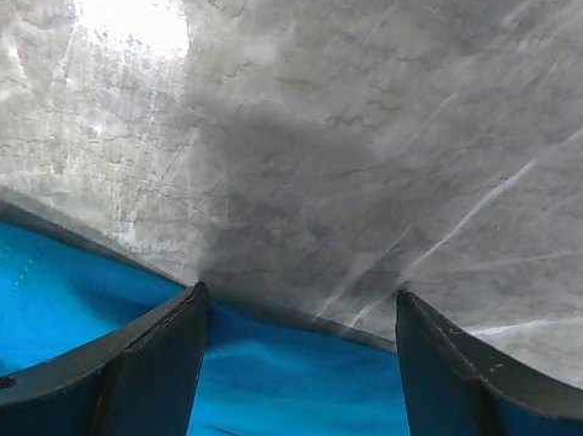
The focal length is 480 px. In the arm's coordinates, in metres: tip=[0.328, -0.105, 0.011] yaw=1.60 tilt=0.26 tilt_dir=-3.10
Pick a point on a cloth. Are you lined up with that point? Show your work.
Cloth: at (285, 412)
Going straight down, the gripper lands at: (301, 294)
Error right in the picture ≈ -0.006 m
Error up in the picture ≈ -0.048 m
Picture right, in the arm's axes = (cos(yaw), sin(yaw)) = (cos(1.60), sin(1.60)) = (-0.029, 1.000)
Picture up, in the arm's axes = (-sin(yaw), cos(yaw)) = (-1.000, -0.029)
Move = error right * picture right + error up * picture up = -0.006 * (-0.029, 1.000) + (-0.048) * (-1.000, -0.029) = (0.048, -0.005) m
Goal = tip + move = (0.328, -0.105) + (0.048, -0.005) = (0.376, -0.110) m
Distance to move = sqrt(0.048^2 + (-0.005)^2) = 0.048 m
Lined up (within 0.02 m)? 0.048 >= 0.02, so no
